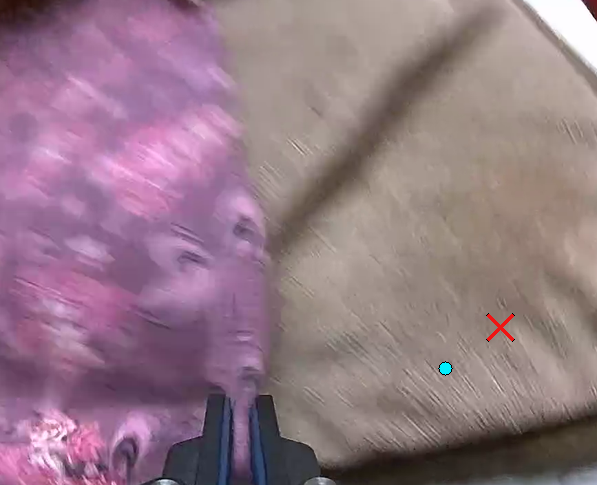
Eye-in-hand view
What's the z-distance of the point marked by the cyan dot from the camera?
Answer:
About 136 millimeters from the camera.
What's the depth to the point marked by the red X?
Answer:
Maybe 135 millimeters.
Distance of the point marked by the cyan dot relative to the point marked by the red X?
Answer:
Looks like 24 millimeters.
